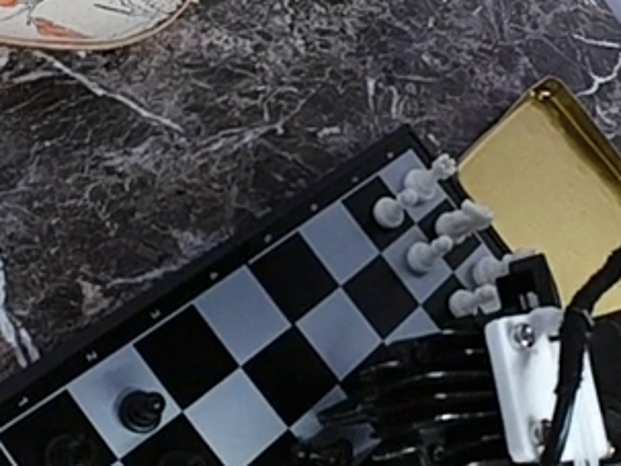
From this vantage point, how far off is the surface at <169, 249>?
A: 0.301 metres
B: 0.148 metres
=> A: 0.301 metres
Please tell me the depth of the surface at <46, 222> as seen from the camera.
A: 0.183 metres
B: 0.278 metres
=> B: 0.278 metres
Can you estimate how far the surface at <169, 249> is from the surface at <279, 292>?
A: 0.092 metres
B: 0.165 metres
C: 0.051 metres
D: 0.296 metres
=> C: 0.051 metres
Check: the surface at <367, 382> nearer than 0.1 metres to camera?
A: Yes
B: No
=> B: No
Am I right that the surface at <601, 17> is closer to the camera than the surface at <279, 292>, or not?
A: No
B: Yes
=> A: No
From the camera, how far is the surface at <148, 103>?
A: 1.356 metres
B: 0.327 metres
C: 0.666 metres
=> B: 0.327 metres
